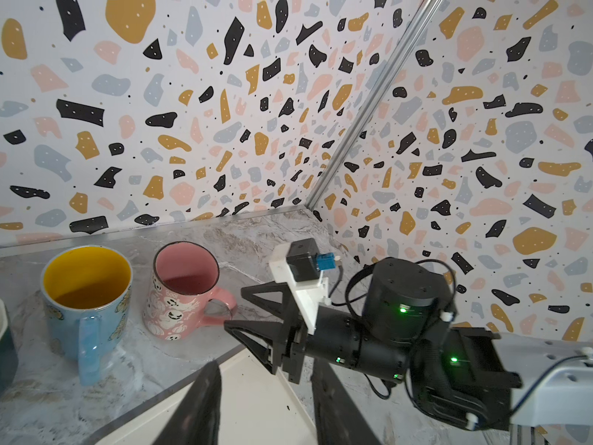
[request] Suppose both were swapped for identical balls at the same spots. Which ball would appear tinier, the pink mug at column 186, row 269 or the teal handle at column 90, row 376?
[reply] The pink mug.
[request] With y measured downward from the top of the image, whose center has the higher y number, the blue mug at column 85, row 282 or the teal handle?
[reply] The teal handle.
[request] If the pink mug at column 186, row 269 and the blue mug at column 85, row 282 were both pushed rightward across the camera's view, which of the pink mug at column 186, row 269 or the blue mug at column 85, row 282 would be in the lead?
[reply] The pink mug.
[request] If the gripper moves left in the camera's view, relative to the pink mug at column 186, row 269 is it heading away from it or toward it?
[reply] Toward it.
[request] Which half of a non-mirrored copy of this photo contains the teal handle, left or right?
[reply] Left.
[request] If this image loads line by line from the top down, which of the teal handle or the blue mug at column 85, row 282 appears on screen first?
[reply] The blue mug.
